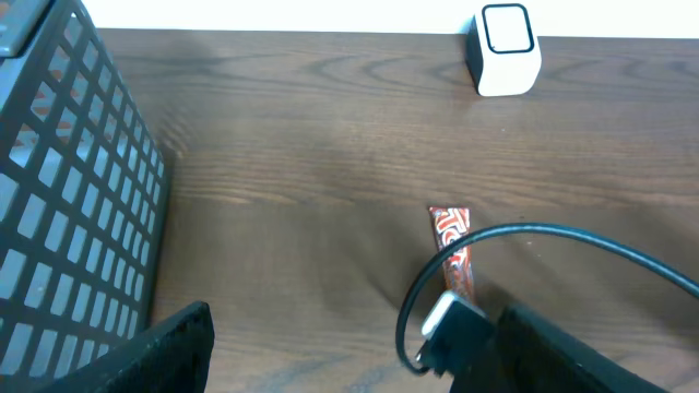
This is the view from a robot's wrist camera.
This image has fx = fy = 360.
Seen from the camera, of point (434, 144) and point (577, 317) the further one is point (434, 144).
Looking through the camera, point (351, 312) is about 39.7 cm away.
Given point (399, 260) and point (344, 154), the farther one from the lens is point (344, 154).
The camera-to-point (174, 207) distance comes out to 45.8 cm.
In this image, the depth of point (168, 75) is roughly 57.3 cm.
